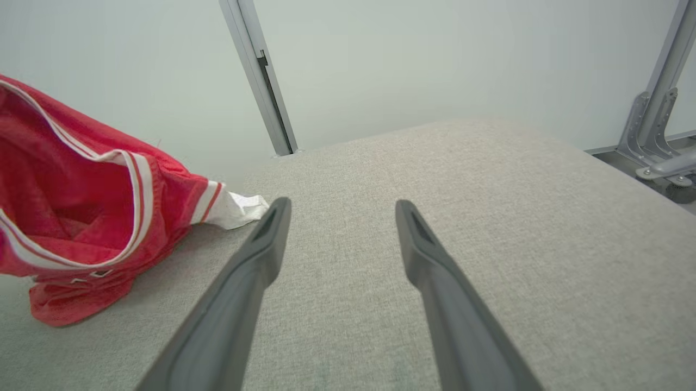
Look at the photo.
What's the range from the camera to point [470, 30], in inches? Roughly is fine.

23 inches

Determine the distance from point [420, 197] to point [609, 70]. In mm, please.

787 millimetres

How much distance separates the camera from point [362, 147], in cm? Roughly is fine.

41 centimetres

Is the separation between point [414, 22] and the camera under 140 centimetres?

Yes

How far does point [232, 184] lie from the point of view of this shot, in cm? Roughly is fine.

38 centimetres

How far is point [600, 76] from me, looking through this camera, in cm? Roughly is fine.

66 centimetres

